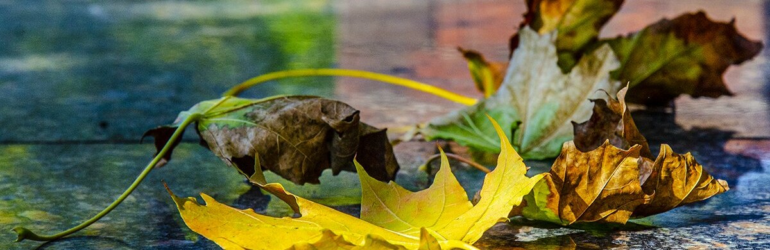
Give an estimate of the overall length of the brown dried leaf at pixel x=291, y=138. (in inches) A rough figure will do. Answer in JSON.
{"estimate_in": 3}
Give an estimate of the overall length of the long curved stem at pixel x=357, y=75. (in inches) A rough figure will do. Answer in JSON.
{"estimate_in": 4}
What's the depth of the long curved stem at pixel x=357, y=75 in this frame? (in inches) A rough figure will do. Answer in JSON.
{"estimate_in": 25}
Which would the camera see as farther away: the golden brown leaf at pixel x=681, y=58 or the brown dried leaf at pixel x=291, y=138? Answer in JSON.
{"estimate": "golden brown leaf"}
